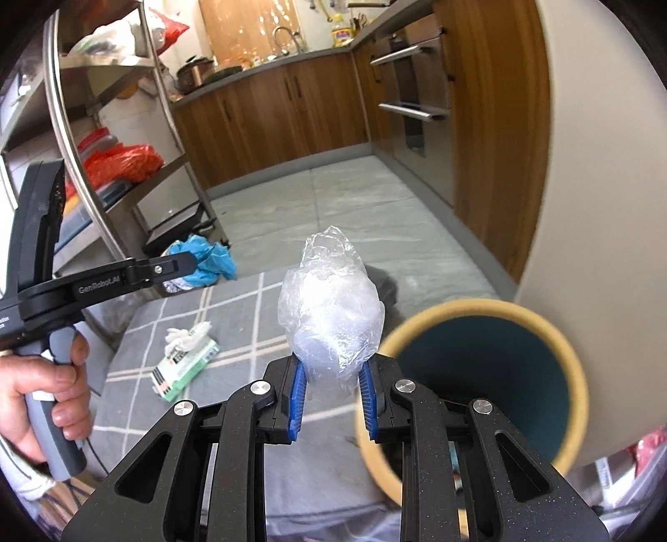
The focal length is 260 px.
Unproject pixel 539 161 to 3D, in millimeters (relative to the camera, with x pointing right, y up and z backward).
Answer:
(352, 197, -302)

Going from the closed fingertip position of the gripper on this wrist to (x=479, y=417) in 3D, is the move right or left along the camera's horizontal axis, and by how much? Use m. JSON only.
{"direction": "right", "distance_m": 0.043}

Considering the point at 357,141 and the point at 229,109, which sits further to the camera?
the point at 357,141

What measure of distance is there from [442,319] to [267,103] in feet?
5.304

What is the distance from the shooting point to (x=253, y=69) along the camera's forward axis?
1125 millimetres

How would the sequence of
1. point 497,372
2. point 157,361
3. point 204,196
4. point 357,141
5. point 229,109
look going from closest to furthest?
point 497,372, point 157,361, point 204,196, point 229,109, point 357,141

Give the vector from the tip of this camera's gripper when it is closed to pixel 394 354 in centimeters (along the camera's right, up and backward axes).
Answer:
(6.5, -5.0, -13.6)

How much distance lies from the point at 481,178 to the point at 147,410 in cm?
81.7

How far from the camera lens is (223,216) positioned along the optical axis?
1375mm

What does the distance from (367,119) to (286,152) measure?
1.892ft

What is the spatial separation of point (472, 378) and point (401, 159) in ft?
3.374

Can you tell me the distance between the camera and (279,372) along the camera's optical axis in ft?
0.304

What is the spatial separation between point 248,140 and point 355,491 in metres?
1.772

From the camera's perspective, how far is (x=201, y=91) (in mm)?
1146

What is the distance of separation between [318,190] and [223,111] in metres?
0.861

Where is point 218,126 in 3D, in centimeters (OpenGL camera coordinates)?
(-75.8, 97.0, -134.5)

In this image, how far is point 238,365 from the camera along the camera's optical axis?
1.092 ft

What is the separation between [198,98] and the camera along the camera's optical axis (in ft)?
3.865

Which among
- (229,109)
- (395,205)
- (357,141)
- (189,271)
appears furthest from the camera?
(357,141)

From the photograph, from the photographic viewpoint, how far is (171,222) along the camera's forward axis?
2.881ft

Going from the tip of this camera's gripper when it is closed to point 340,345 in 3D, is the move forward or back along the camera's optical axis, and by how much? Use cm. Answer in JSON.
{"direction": "back", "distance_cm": 3.5}

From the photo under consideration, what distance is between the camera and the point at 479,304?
27.8cm

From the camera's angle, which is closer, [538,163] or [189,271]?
[189,271]

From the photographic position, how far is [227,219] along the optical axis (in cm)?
132.7

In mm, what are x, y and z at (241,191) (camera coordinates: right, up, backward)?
(-649, 590, -1644)

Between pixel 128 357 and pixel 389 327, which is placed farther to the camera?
pixel 389 327

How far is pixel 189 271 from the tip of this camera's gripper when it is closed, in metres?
0.126
